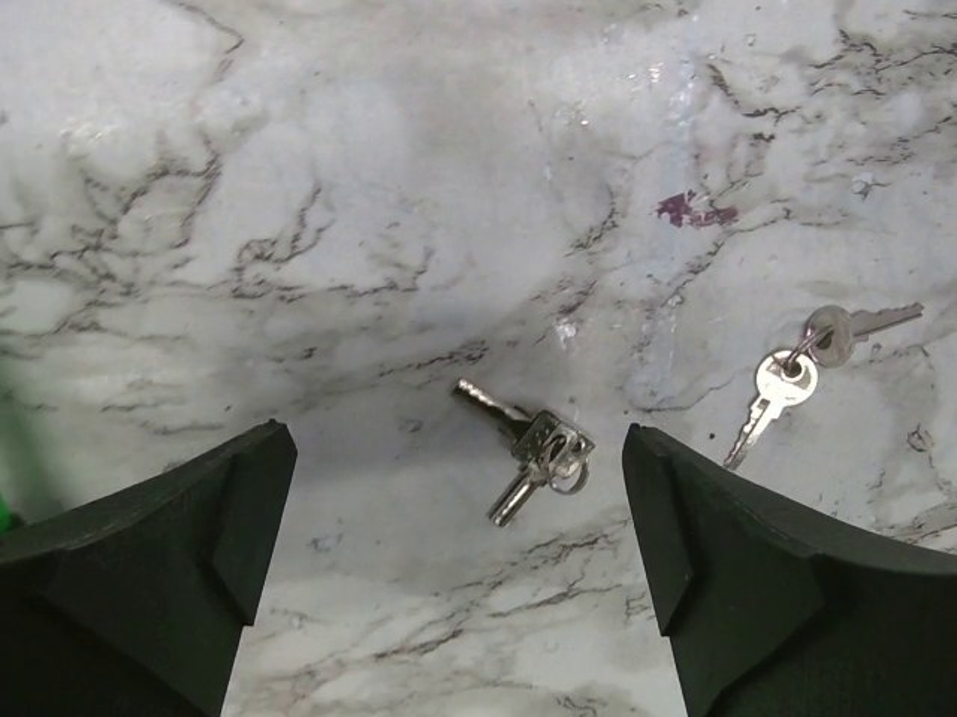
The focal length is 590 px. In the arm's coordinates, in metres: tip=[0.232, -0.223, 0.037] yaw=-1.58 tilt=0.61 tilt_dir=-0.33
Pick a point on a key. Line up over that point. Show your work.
Key: pixel (782, 389)
Spot straight below the gripper: (442, 407)
Offset right in the image ≈ 0.113 m
Offset up in the image ≈ -0.001 m
Image right, in the arm's axes = (cos(yaw), sin(yaw)) = (cos(-1.58), sin(-1.58)) = (-0.009, -1.000)
Image up, in the arm's axes = (-sin(yaw), cos(yaw)) = (1.000, -0.009)
Move = offset right · image right + offset up · image up = 0.113 · (-0.009, -1.000) + (-0.001) · (1.000, -0.009) = (-0.002, -0.113) m
New position = tip + move = (0.232, -0.223) + (-0.002, -0.113) = (0.230, -0.336) m
Distance to move = √((-0.002)² + (-0.113)²) = 0.113 m
Lined up to begin with (within 0.02 m)? 0.113 ≥ 0.02, so no
